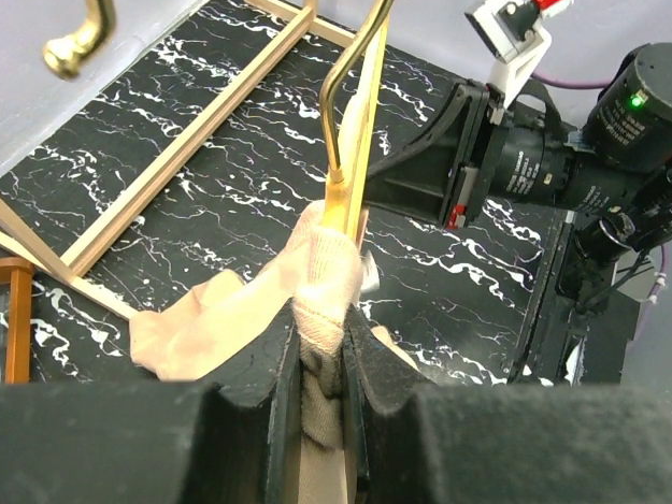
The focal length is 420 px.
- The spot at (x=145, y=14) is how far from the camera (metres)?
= 0.690
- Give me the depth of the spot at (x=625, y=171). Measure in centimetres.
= 29.4
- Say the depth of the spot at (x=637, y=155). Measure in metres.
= 0.263
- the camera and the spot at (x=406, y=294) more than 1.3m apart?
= No.
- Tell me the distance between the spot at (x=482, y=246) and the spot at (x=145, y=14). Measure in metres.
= 0.656
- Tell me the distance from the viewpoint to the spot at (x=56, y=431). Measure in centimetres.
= 3.1
